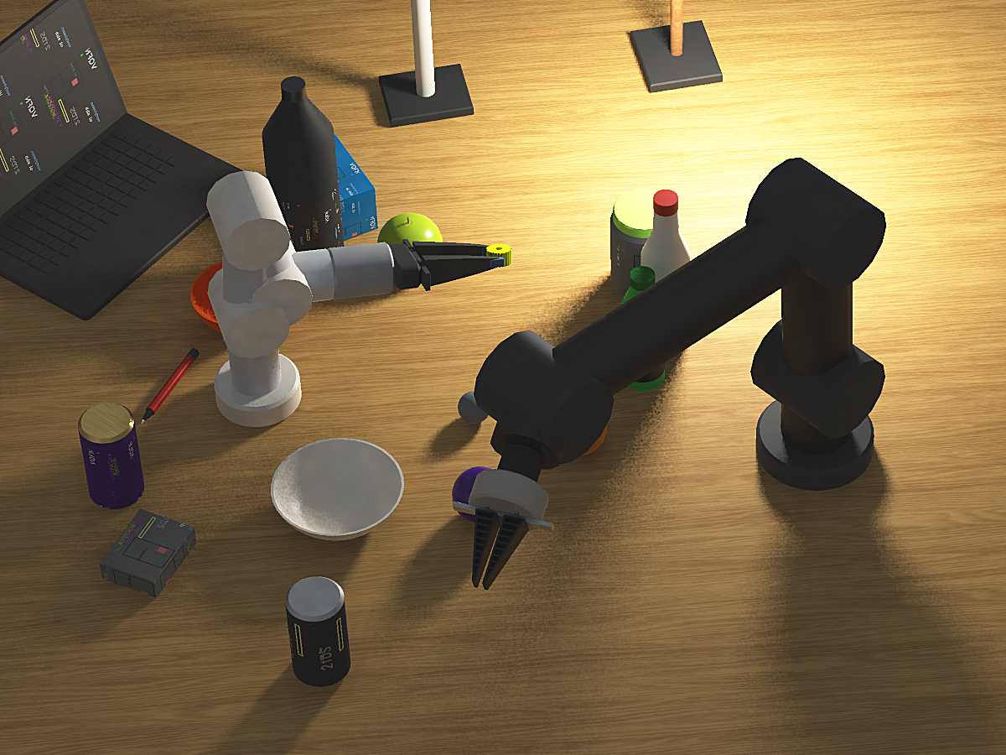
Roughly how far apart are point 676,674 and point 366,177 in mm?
856

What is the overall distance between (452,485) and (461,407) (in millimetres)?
105

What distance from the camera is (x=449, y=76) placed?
15.201 ft

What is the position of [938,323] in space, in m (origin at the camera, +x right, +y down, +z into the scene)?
(0.540, -0.067, 4.296)

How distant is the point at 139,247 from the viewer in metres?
4.421

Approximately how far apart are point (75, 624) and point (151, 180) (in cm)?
74.8

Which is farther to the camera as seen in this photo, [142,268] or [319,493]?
[142,268]

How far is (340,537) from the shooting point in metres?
4.025

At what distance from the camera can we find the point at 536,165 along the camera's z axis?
4525 millimetres

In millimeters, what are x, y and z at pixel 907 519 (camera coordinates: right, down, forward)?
(475, 167, 4067)

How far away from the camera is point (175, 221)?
4.454 metres

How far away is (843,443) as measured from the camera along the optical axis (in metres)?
4.107

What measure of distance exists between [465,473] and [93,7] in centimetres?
108.9

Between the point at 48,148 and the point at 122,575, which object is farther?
the point at 48,148

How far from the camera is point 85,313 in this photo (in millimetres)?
4340

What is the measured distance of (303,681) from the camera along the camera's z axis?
3914mm

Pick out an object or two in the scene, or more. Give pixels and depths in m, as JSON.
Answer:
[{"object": "laptop", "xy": [85, 169], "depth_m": 4.530}, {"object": "marker", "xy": [170, 383], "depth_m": 4.249}]

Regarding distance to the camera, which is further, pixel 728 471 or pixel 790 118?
pixel 790 118
